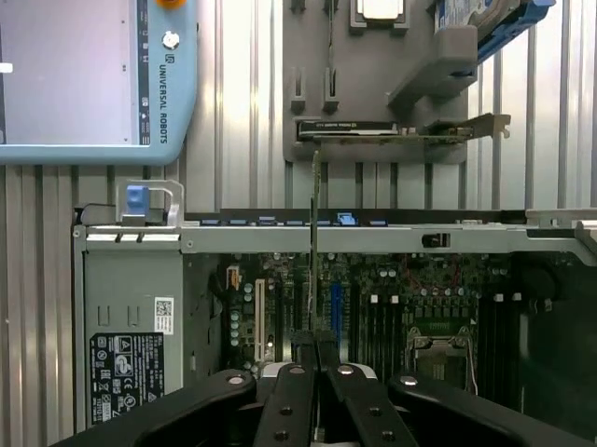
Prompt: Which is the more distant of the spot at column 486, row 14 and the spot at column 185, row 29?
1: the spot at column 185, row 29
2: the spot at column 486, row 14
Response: 1

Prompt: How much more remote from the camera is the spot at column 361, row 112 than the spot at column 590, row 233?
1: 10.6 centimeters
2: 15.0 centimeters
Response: 2

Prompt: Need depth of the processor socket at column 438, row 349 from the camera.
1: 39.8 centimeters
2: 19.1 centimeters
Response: 1

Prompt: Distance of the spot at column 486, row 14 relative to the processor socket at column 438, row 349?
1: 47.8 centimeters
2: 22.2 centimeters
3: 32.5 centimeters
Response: 3

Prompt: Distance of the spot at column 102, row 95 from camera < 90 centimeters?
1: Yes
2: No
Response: 1

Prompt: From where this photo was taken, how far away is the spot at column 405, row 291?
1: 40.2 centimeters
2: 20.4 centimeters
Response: 1

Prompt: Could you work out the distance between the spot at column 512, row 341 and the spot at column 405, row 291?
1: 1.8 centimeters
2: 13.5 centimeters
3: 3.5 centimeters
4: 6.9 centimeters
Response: 2

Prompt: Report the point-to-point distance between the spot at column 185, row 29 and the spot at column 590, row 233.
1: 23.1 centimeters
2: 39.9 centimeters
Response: 2

